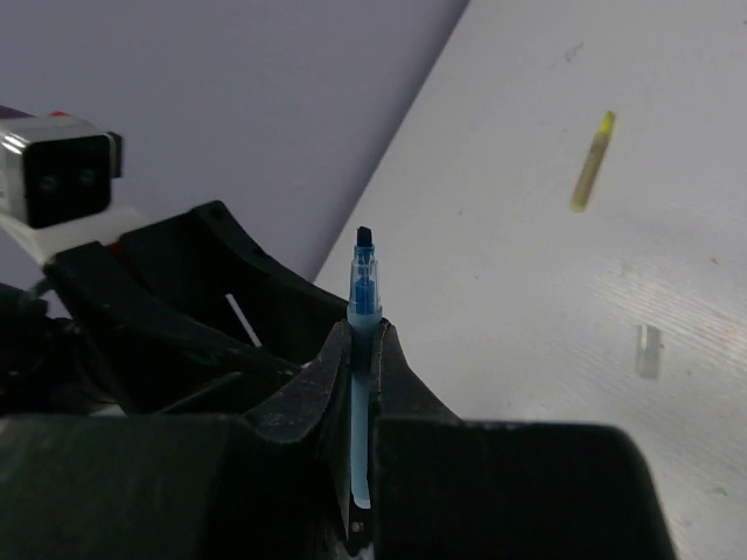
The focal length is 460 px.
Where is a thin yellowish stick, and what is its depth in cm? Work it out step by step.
Position in the image: (585, 186)
Edge pixels: (576, 210), (611, 111)
Apparent size = sqrt((611 - 576)^2 + (210 - 111)^2) = 105 px
Actual size ≈ 10.7 cm
Depth = focal length * actual size / apparent size = 460 * 10.7 / 105 = 46.9 cm
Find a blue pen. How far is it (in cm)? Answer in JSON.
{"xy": [364, 308], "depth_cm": 13.7}
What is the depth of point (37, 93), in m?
0.513
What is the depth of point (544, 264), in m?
0.457
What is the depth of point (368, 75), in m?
0.705
